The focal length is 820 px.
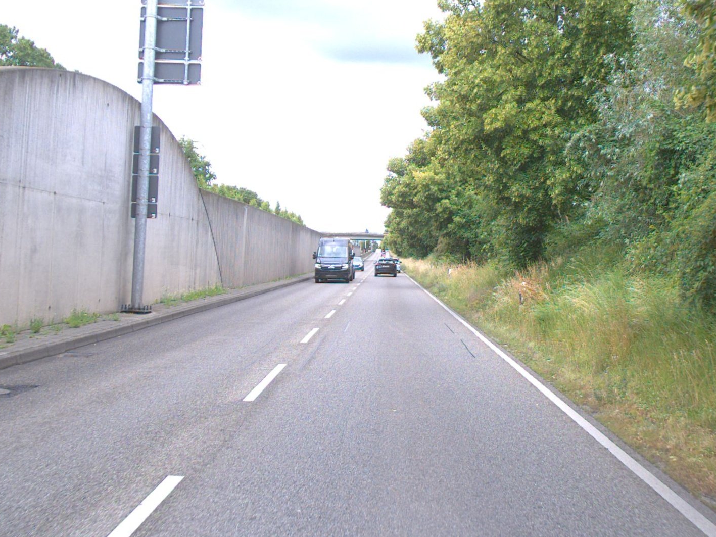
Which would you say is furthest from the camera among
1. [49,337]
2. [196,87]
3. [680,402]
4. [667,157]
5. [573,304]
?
[196,87]

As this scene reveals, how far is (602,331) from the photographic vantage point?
11286 mm

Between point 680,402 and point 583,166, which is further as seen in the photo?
point 583,166

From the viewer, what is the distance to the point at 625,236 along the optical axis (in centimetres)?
1711

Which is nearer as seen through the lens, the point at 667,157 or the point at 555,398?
the point at 555,398

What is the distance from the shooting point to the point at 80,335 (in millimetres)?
13926

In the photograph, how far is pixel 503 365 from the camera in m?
11.7

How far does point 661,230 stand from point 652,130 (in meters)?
2.14

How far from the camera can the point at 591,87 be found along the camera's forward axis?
20.8 meters

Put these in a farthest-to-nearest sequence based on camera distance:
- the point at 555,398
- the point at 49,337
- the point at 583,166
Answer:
the point at 583,166 > the point at 49,337 > the point at 555,398

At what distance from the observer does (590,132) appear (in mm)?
17937

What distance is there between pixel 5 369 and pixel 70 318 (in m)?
4.82

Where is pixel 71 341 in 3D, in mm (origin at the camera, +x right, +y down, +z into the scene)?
(-4471, 1090, 13059)

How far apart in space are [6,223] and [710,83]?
34.7 feet

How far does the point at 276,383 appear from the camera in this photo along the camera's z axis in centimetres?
997

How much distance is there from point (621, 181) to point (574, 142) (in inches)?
56.1

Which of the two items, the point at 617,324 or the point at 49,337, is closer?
the point at 617,324

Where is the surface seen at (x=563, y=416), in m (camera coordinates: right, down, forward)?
(2.04, 1.40, 8.01)

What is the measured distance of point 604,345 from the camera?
441 inches

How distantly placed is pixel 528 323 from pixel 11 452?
38.2 feet

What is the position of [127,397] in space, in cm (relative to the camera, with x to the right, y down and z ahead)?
(-248, 132, 896)

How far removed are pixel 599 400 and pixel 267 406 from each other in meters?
3.53

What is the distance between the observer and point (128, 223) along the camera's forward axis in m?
18.9
